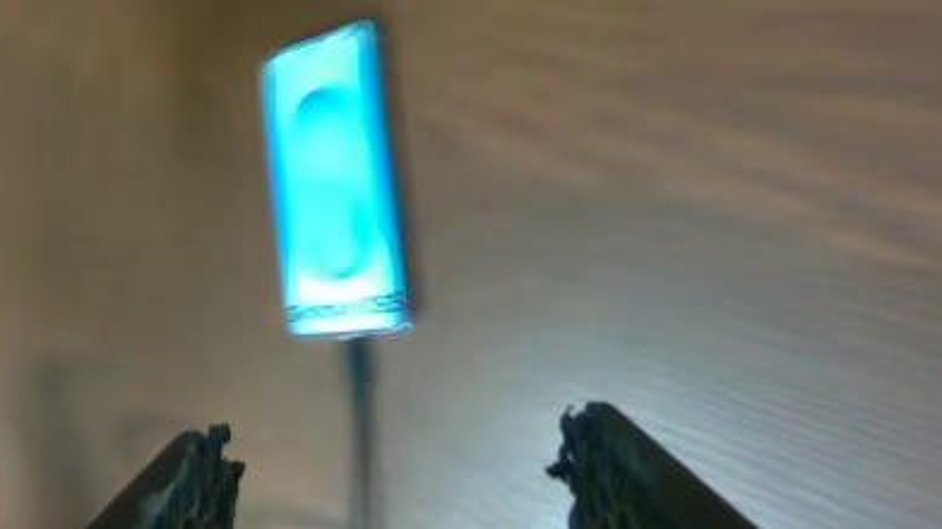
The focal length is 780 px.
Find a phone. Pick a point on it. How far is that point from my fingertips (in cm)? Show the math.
Where the fingertips would meet: at (368, 482), depth ~ 9.5 cm
Phone: at (320, 78), depth ~ 38.3 cm
Forward = object depth - fingertip depth = 38.3 - 9.5 = 28.8 cm
Right of the fingertips ~ -2.4 cm
Down from the fingertips ~ -9.2 cm
Total distance = sqrt(forward**2 + right**2 + down**2) = sqrt(28.8**2 + (-2.4)**2 + (-9.2)**2) = 30.3 cm
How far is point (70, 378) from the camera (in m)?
0.51
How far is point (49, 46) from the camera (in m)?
0.54
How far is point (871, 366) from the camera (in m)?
0.26
